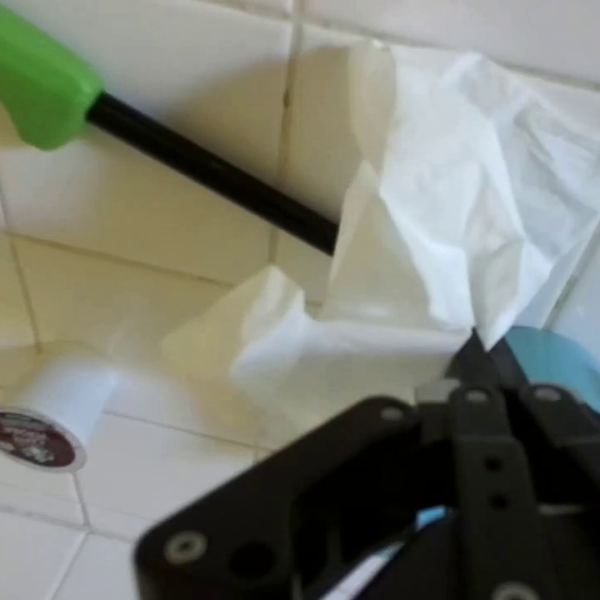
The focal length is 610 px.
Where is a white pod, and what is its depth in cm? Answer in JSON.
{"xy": [37, 427], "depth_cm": 26.9}
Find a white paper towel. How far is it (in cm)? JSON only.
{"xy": [486, 184], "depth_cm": 16.5}
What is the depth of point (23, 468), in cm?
38.7
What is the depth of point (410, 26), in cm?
17.9
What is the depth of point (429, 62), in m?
0.179
